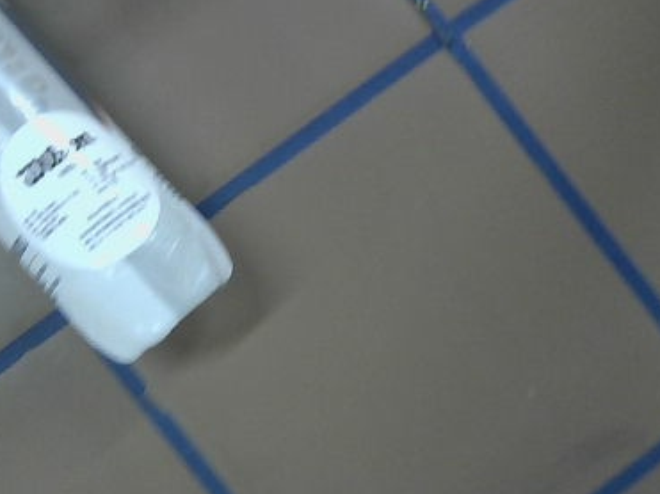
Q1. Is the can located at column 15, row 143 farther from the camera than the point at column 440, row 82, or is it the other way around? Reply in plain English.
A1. Between the can located at column 15, row 143 and the point at column 440, row 82, the more distant from the lens is the point at column 440, row 82.

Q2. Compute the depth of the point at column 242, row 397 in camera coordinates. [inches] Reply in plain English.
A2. The camera is separated from the point at column 242, row 397 by 16.2in.

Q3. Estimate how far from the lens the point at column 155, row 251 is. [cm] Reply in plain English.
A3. In this image, the depth of the point at column 155, row 251 is roughly 34.0cm.

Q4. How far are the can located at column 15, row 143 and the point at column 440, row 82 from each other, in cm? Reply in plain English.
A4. The segment joining the can located at column 15, row 143 and the point at column 440, row 82 has a length of 21.7cm.

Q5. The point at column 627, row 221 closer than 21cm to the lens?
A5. No

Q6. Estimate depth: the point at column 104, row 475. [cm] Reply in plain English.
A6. In this image, the depth of the point at column 104, row 475 is roughly 39.9cm.

